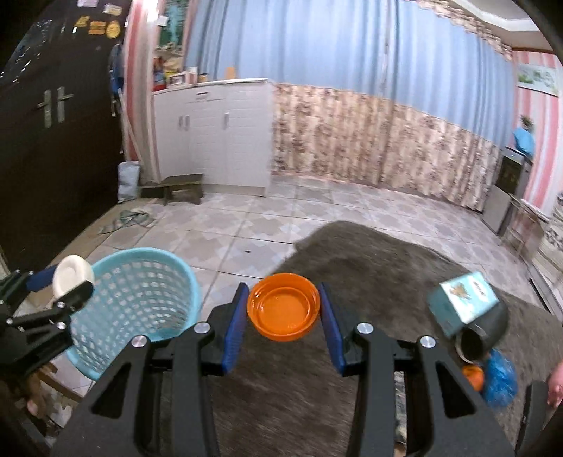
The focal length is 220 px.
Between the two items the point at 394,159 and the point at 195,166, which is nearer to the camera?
the point at 195,166

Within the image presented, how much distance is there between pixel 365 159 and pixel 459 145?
1194mm

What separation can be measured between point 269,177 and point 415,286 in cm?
149.9

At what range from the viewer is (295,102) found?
1.805 metres

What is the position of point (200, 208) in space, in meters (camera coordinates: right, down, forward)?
(-0.591, -0.161, 1.491)

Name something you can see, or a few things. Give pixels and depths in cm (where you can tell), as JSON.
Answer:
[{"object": "orange bowl", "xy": [283, 306], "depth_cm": 11.2}, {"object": "rug", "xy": [369, 267], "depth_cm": 32.2}, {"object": "teal box", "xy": [464, 302]}, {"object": "blue crumpled bag", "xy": [499, 378]}, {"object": "dark tipped-over bin", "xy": [482, 337]}]

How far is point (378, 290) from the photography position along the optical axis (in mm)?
285

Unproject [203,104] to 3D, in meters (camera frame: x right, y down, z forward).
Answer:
(-0.577, -0.934, 1.323)

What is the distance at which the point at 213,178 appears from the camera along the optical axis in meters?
1.657

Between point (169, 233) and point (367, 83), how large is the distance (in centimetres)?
208.6

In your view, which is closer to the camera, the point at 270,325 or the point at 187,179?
the point at 270,325

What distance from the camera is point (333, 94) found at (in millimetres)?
1703

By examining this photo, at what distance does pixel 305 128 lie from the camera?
6.349ft

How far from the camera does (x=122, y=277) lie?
0.319 meters

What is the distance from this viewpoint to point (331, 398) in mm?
165

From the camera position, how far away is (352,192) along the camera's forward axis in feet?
6.447

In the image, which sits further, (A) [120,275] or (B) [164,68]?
(B) [164,68]

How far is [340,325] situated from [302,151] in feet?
7.117
